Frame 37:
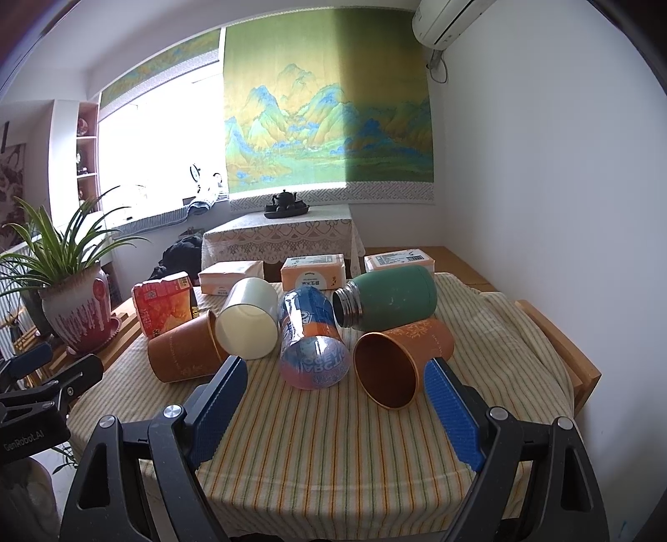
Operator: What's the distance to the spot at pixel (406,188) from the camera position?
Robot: 164.5cm
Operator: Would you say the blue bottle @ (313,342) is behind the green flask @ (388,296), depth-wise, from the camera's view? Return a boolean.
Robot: false
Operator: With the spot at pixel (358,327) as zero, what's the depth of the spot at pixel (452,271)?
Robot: 103.5cm
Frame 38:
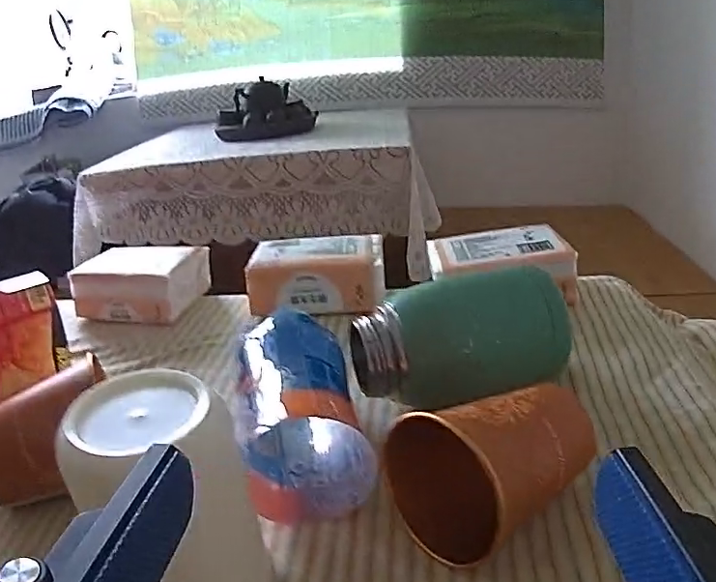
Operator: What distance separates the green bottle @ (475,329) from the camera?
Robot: 33.3cm
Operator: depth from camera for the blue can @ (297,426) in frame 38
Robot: 25.9cm
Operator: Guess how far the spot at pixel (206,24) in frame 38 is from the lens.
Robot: 167.3cm
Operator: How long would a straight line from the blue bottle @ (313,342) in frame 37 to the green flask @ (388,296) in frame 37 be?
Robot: 11.6cm
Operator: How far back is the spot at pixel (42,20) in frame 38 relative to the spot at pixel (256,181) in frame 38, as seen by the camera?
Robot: 106.5cm
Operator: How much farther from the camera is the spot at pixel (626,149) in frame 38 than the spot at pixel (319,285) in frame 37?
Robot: 128.7cm
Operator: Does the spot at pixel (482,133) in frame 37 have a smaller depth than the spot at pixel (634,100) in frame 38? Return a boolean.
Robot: true
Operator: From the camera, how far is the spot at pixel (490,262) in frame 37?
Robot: 118.0cm
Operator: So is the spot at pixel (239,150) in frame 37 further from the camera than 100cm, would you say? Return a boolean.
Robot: true
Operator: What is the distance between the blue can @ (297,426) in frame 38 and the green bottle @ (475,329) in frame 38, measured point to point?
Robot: 12.5cm
